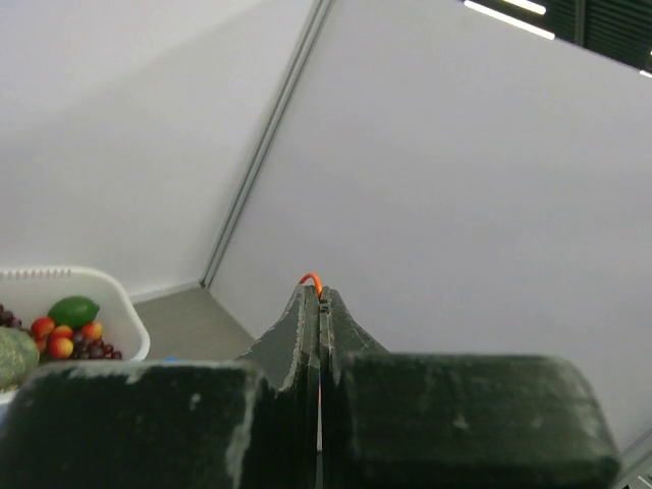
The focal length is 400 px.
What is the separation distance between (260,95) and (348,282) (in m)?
0.493

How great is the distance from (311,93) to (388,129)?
22.8 centimetres

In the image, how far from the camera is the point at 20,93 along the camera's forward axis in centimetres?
58.2

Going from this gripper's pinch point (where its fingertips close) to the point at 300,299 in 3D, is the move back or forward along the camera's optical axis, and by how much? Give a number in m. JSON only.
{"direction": "back", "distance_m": 0.025}

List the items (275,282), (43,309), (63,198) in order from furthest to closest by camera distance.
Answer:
(275,282) > (43,309) > (63,198)

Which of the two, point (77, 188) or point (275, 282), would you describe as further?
point (275, 282)

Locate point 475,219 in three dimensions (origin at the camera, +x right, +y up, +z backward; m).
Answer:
(0.296, 0.054, -0.798)

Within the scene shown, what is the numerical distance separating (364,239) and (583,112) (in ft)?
1.591

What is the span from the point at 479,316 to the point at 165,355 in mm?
692

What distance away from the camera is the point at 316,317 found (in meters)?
0.108

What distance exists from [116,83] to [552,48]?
0.761m

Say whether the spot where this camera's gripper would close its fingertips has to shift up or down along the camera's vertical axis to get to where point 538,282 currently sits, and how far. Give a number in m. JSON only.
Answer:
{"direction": "down", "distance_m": 0.050}

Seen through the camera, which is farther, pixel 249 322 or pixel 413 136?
pixel 249 322

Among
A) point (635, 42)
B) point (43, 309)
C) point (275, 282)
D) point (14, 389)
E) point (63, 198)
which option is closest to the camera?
point (14, 389)

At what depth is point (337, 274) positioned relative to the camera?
38.43 inches

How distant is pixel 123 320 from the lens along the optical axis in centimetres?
77.8

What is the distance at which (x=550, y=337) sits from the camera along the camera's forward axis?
2.451ft

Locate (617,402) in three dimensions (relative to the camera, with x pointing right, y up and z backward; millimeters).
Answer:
(516, -277, -702)

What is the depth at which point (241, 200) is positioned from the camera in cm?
109.7

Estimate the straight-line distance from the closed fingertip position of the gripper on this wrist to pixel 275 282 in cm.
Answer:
94.5

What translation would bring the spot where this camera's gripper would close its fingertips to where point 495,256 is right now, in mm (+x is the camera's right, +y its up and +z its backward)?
(335, -1, -635)

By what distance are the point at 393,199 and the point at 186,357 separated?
598mm

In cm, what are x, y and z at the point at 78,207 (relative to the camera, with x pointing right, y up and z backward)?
(-47.6, 7.6, -76.1)

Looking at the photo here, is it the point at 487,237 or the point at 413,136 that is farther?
the point at 413,136

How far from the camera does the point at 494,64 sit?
750mm

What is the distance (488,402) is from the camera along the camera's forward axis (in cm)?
3.2

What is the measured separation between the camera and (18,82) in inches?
22.49
